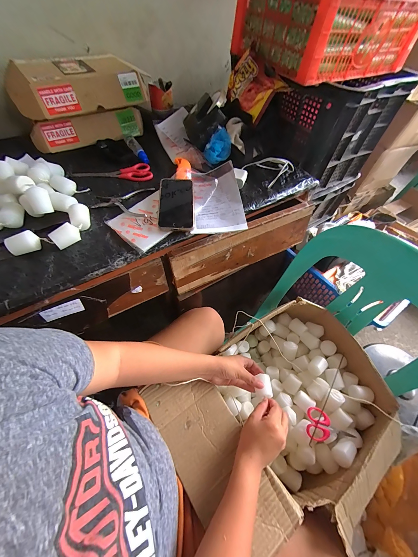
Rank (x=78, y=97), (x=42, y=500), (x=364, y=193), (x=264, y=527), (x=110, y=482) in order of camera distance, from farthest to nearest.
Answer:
(x=364, y=193) → (x=78, y=97) → (x=264, y=527) → (x=110, y=482) → (x=42, y=500)

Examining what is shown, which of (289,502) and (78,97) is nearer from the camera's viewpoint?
(289,502)

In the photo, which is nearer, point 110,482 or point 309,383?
point 110,482

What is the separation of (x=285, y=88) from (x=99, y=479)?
0.902m

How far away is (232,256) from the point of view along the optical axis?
560 millimetres

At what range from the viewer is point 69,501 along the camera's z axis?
0.645ft

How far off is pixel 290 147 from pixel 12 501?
0.887 m

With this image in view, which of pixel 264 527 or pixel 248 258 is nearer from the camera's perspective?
pixel 264 527

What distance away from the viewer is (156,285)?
20.30 inches

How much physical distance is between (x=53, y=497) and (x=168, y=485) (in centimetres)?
24.0

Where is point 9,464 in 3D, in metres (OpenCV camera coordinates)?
(-0.153, 0.143, 0.168)

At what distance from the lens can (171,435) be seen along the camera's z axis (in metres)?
0.430

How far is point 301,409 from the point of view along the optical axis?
0.533m

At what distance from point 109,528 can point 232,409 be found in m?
0.365

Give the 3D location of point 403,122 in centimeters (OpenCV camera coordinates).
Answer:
(95.6, -76.6, 107.7)

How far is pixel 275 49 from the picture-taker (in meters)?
0.589

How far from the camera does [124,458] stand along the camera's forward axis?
0.271m

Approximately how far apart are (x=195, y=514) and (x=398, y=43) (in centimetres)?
124.5

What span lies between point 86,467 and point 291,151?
2.815 ft

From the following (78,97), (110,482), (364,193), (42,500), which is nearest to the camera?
(42,500)

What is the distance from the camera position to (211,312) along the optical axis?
0.622 m

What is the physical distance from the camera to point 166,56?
0.722 m

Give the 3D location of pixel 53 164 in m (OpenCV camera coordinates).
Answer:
(-0.368, -0.270, 0.520)
